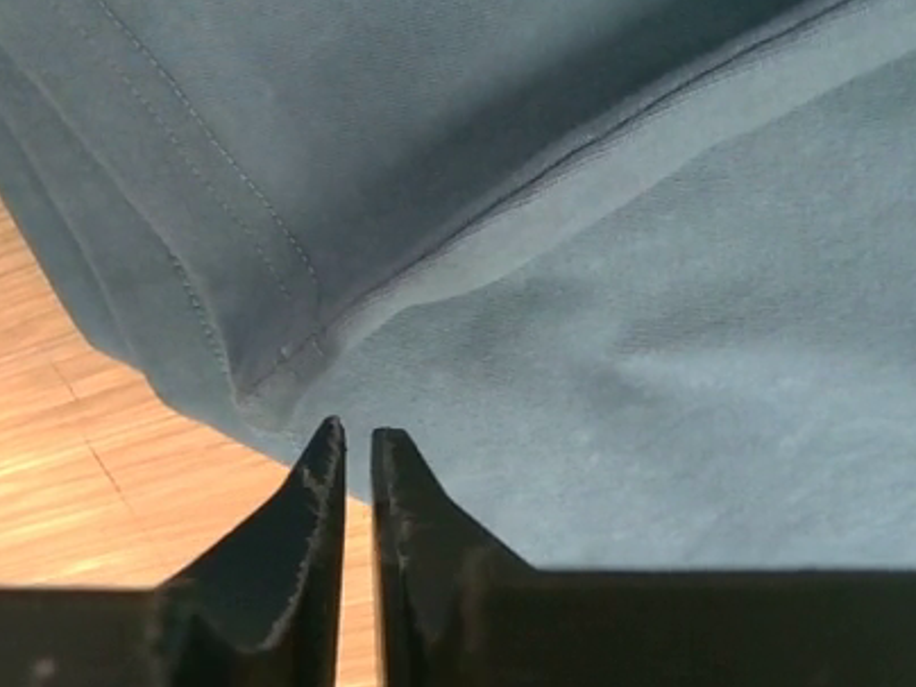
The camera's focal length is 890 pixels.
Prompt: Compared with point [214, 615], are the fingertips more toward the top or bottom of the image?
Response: The fingertips are nearer the top of the image than point [214, 615].

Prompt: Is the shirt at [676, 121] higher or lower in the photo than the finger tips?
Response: In the photo, the shirt at [676, 121] appears higher than the finger tips.

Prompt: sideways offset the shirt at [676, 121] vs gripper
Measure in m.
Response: 0.047 m to the right to line up with the shirt at [676, 121].

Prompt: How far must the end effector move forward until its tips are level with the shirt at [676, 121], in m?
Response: Roughly 0.026 m.

